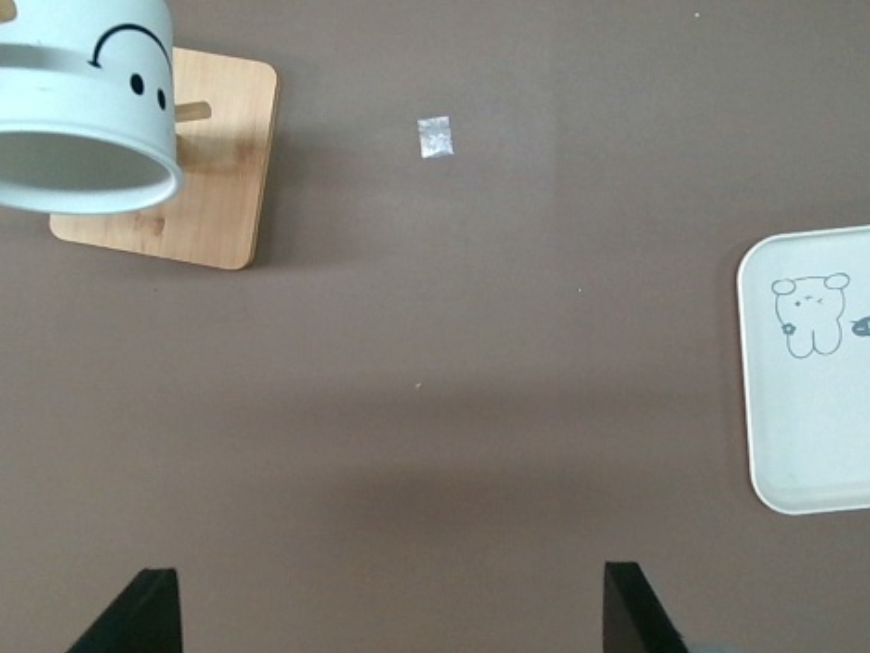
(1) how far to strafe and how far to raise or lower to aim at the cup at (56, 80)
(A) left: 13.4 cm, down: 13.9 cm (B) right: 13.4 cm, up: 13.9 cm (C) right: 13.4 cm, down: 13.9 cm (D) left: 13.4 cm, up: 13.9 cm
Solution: (D)
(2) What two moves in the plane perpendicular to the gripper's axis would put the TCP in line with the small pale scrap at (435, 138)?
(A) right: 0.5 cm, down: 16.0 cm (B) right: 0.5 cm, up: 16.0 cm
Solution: (B)
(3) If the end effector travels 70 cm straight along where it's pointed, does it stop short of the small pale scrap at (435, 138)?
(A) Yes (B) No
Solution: (B)
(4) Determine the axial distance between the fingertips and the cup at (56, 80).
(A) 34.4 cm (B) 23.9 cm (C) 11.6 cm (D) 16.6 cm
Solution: (C)
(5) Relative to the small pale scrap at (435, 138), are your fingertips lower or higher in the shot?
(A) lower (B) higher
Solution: (A)
